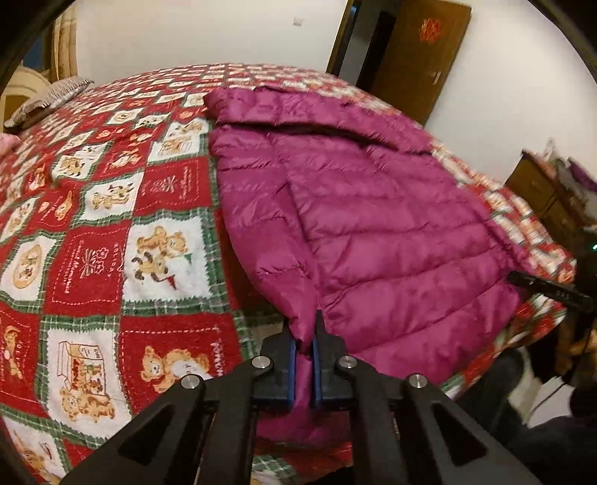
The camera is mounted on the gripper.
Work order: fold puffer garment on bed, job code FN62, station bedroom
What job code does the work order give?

FN62

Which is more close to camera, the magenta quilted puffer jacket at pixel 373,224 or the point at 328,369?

point at 328,369

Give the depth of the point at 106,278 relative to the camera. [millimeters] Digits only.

124

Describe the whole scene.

A bedroom is seen from behind a dark gripper, with a bed under a red, white and green patchwork cover printed with teddy bears. A magenta quilted puffer garment is spread across the bed, and a second dark gripper reaches in from the right. In the background are white walls and a brown door with a red decoration on it.

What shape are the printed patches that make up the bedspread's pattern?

Roughly square

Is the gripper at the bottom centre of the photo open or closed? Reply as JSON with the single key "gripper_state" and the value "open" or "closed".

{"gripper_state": "closed"}

